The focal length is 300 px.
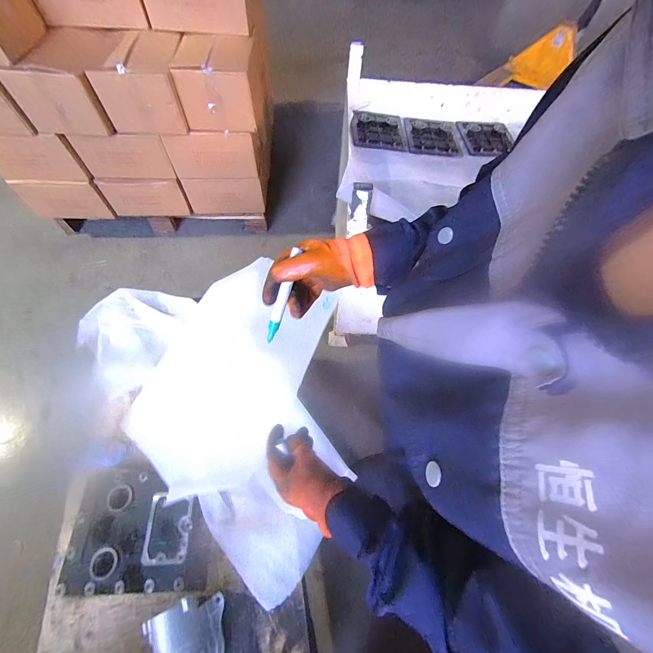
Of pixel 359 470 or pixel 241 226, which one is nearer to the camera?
pixel 359 470

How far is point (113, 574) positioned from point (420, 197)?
120.8 cm

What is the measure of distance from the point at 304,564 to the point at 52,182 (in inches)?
74.46

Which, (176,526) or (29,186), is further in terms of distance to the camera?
(29,186)

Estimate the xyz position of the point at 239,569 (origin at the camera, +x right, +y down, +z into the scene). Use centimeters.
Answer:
(-17.2, 48.0, 59.2)

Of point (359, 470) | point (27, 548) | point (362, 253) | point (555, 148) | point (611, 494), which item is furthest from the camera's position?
point (27, 548)

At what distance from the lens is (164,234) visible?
1.709 meters

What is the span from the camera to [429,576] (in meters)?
0.258

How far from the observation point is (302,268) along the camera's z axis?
36.3 cm

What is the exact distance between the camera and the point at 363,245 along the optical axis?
36.6 cm

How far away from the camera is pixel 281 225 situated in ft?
5.633

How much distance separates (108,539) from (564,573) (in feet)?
2.614

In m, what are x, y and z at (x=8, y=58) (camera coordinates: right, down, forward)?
(-1.170, -0.986, 1.101)

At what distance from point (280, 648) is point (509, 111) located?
5.864ft

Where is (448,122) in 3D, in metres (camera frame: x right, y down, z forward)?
(0.500, -0.842, 1.233)

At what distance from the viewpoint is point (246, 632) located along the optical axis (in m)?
0.548

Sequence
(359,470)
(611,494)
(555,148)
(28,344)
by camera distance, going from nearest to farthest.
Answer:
(611,494), (555,148), (359,470), (28,344)

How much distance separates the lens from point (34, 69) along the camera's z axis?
3.505 feet

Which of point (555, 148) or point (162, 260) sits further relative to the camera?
point (162, 260)

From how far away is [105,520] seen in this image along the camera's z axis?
2.033 feet

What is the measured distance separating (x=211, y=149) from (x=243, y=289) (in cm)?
99.7

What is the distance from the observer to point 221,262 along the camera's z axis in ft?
5.293

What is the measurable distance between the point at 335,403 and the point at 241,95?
1.315 meters
